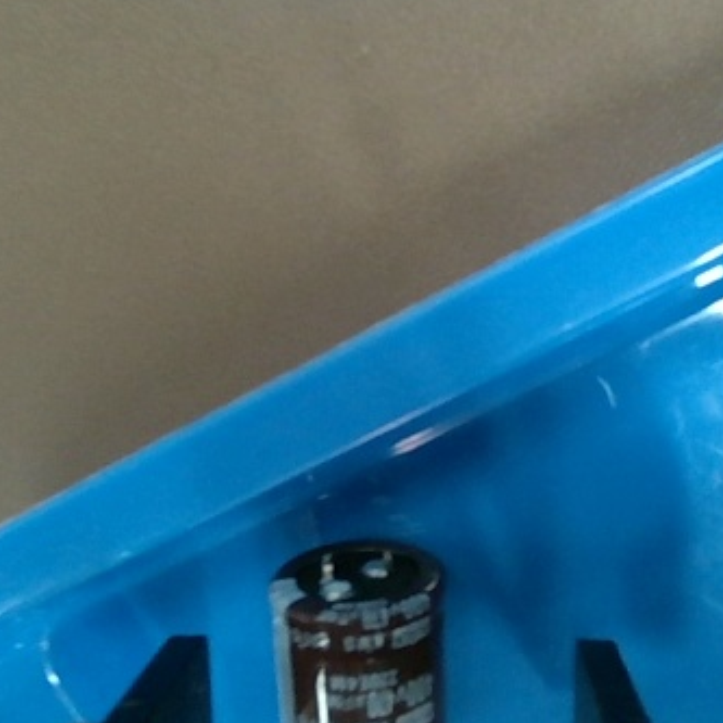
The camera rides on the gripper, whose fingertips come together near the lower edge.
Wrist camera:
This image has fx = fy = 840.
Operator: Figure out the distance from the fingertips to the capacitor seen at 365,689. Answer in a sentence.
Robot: The capacitor seen at 365,689 sits 1.3 inches from the gripper's fingertips.
